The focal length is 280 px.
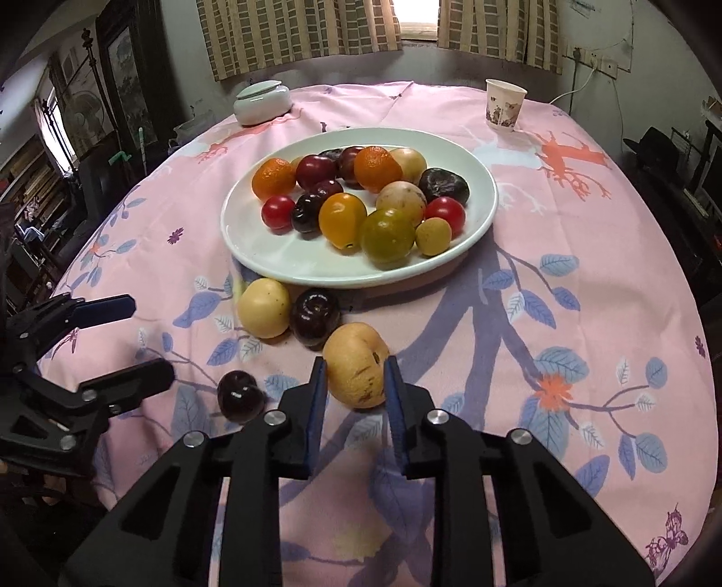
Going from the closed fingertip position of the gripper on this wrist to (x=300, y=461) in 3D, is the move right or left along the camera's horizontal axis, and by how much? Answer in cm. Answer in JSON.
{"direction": "left", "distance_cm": 1.7}

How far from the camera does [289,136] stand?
0.415 m

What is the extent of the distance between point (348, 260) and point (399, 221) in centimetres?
5.2

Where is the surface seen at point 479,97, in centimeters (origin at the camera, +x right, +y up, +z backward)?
(27.9, 45.0, -46.8)

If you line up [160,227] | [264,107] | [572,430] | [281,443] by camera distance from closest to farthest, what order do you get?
[281,443] → [572,430] → [160,227] → [264,107]

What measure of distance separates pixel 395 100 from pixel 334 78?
760 millimetres

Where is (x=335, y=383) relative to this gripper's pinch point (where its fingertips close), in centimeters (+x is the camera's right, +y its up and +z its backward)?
(-1.2, -0.8, -0.5)

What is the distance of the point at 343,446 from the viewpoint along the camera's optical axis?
13.6 centimetres

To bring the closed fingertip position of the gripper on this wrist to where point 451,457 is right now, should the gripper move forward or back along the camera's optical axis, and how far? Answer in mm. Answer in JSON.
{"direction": "back", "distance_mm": 69}

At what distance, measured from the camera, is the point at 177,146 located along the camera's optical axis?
1.041 meters

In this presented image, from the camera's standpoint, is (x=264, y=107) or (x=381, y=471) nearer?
(x=381, y=471)

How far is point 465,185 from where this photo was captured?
0.217 meters

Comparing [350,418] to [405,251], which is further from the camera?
[405,251]

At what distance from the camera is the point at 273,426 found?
0.074 meters

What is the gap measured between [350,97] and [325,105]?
67 millimetres

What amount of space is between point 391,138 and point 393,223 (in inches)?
7.52

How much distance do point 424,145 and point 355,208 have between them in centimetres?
16.2

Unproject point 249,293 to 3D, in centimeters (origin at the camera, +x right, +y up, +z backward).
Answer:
(-6.8, 0.1, -16.6)

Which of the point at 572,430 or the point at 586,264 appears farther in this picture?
the point at 586,264

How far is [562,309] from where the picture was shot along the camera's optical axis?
163 mm

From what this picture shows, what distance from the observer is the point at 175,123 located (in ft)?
3.860

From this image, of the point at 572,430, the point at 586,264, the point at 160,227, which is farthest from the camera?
the point at 160,227

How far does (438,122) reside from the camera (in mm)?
388

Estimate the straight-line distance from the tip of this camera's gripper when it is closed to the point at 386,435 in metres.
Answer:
0.043

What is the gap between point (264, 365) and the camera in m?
0.168

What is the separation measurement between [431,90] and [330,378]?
2.199 feet

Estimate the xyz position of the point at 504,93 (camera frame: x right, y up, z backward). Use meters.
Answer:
(0.232, 0.318, -0.305)
